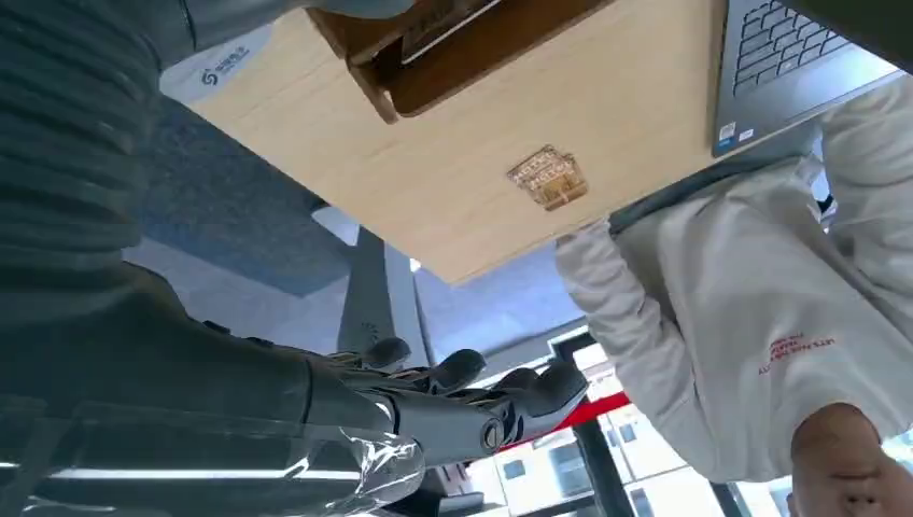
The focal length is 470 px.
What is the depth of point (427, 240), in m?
0.565
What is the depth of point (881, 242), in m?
0.740
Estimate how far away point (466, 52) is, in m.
0.201
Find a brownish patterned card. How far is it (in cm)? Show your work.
Location: (546, 175)
Endpoints: (529, 193), (576, 162)
Size in the image = √((576 - 529)² + (193 - 162)²) = 56 px
Actual size ≈ 6.1 cm
Depth = focal length × actual size / size in the image = 470 × 6.1 / 56 = 51.2 cm
